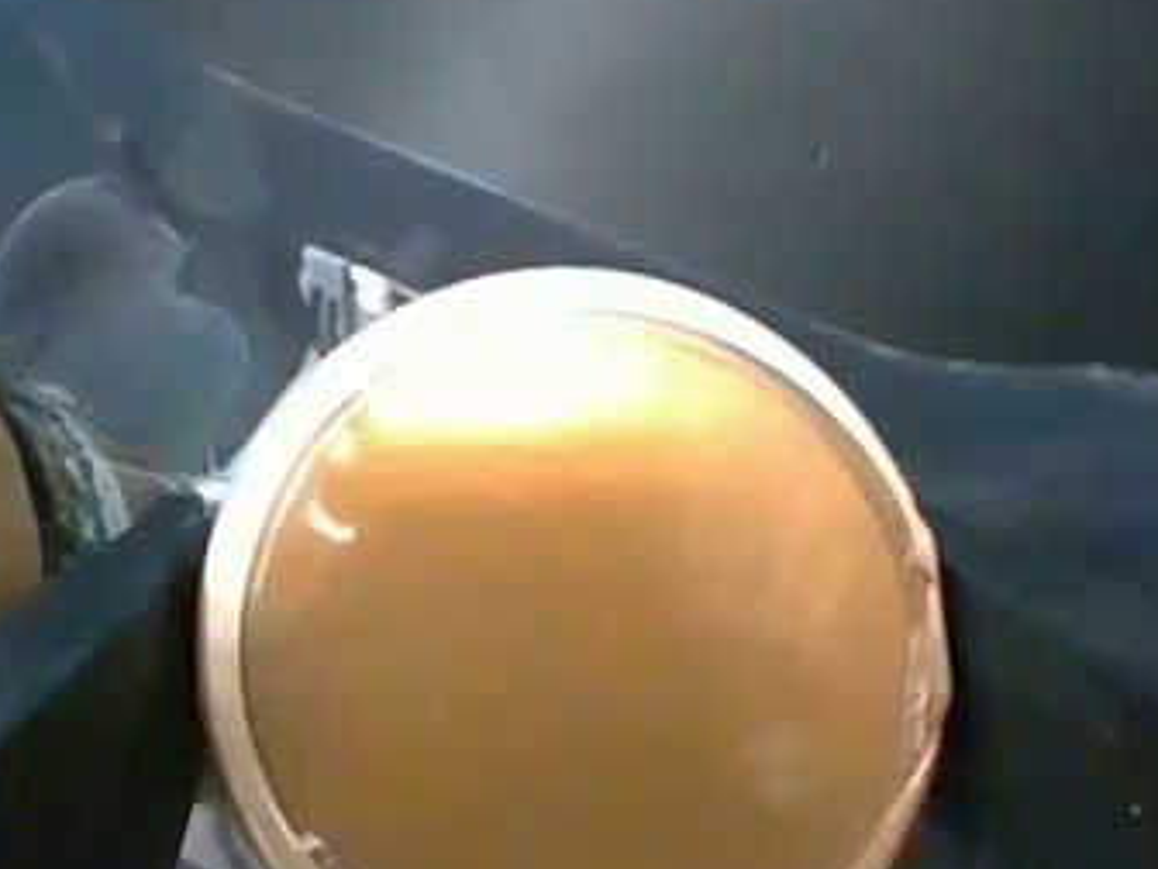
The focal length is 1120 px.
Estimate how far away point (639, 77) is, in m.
0.23
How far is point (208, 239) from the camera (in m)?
0.20
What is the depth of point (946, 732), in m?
0.09
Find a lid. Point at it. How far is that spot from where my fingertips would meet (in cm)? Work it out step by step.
Where the fingertips would meet: pixel (537, 554), depth ≈ 11.0 cm
Lid: pixel (573, 625), depth ≈ 9.6 cm
Ahead = object depth - fingertip depth = 9.6 - 11.0 = -1.4 cm
Right of the fingertips ≈ 0.2 cm
Down from the fingertips ≈ 0.4 cm
Distance = √(ahead² + right² + down²) = √((-1.4)² + 0.2² + 0.4²) = 1.5 cm
